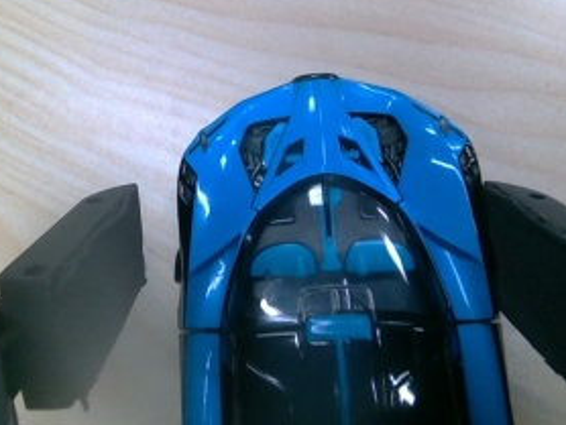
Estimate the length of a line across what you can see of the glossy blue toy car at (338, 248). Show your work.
Real size ≈ 5.2 cm
Endpoints: (179, 250), (481, 248)
Apparent size = √((481 − 179)² + (250 − 248)²) = 302 px
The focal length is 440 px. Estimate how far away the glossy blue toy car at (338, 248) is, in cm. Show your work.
Distance from the camera = focal length × real size / apparent size = 440 × 5.2 / 302 = 7.6 cm
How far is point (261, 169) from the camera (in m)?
0.081
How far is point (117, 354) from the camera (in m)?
0.113
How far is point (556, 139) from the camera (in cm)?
12.0
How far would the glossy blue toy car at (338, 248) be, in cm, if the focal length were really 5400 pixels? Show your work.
Distance from the camera = focal length × real size / apparent size = 5400 × 5.2 / 302 = 93.0 cm
